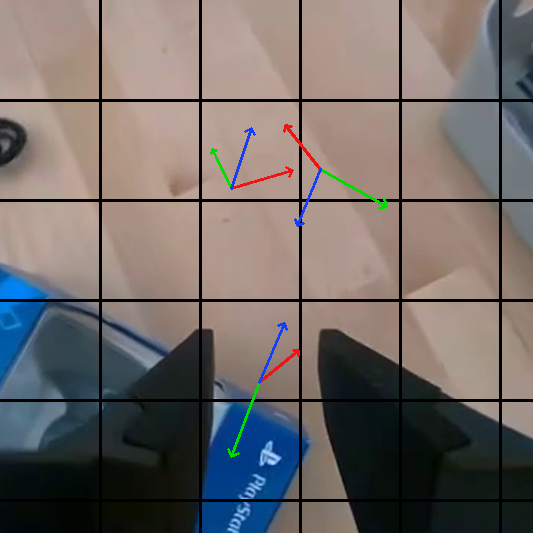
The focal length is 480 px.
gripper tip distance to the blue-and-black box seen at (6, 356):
161 millimeters
